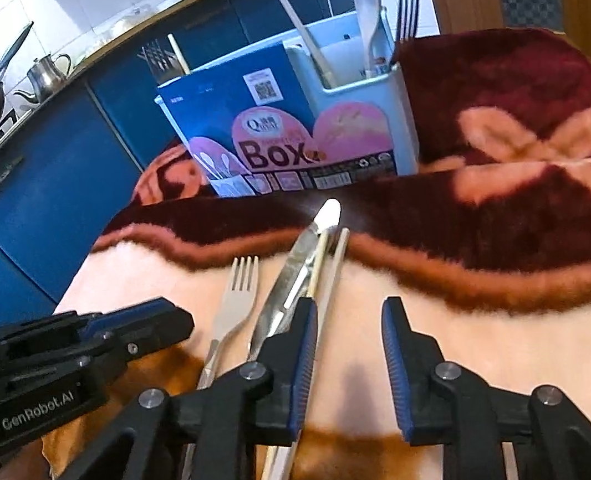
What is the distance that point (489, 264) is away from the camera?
154 mm

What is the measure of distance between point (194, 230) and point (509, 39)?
438mm

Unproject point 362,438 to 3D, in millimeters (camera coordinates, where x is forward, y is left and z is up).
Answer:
(128, -26, -87)

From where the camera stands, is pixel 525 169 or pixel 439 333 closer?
pixel 439 333

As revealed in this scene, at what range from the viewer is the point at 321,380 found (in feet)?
0.51

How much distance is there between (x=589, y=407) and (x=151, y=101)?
88.1 cm

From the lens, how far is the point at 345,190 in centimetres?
24.0

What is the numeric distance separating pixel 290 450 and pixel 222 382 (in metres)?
0.08

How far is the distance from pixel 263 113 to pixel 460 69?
240 mm

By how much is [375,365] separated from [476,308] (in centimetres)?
5.6

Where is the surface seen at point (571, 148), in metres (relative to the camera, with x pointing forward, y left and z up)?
(0.191, -0.210, 0.070)

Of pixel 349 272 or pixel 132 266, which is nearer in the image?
pixel 349 272

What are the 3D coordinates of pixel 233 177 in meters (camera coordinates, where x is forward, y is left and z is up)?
(0.278, 0.052, 0.051)

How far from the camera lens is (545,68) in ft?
0.80

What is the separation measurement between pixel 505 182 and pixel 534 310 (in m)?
0.09

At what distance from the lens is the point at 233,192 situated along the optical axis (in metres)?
0.30

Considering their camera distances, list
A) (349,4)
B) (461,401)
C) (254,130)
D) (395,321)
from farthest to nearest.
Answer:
(349,4)
(254,130)
(395,321)
(461,401)

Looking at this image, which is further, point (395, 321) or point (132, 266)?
point (132, 266)

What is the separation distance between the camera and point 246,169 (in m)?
0.26

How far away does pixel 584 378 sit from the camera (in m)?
0.10

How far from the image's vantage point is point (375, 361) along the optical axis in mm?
150

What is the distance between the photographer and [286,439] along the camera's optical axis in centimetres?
7.0

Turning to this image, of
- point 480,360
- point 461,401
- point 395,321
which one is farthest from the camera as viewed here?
point 480,360
